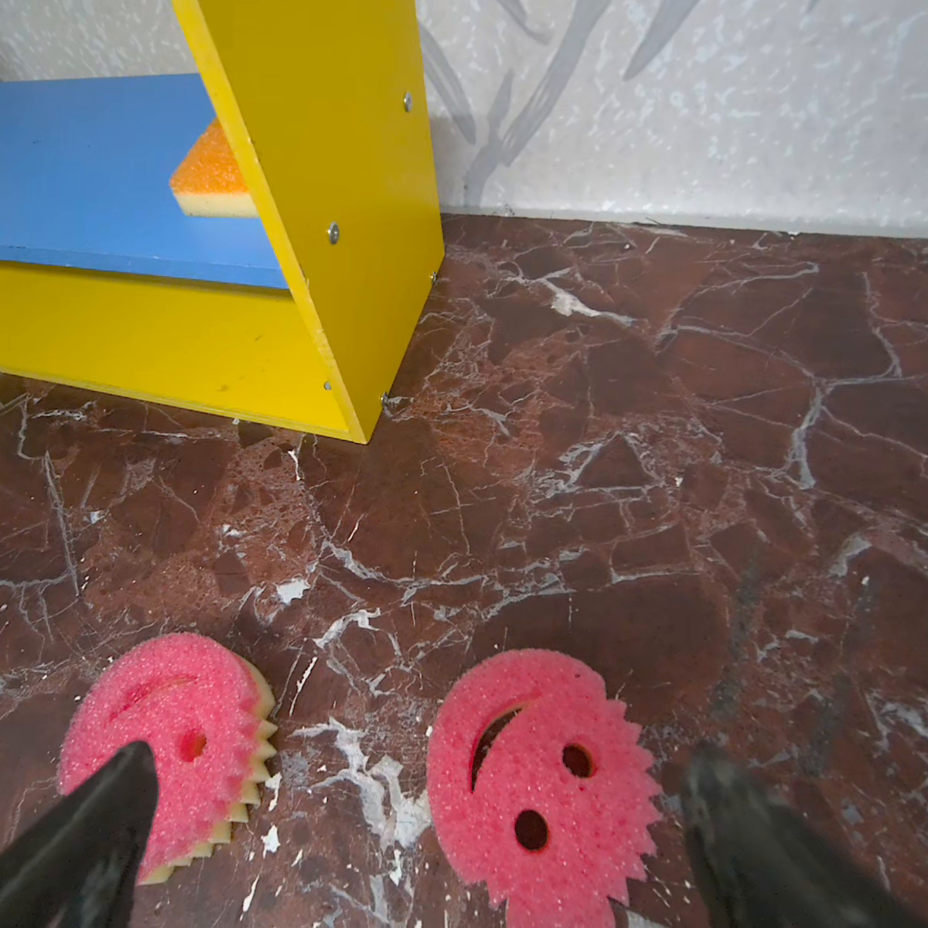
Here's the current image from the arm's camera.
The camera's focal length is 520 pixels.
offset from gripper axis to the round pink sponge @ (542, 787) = 5.8 cm to the right; 13.0 cm down
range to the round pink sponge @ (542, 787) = 22.6 cm
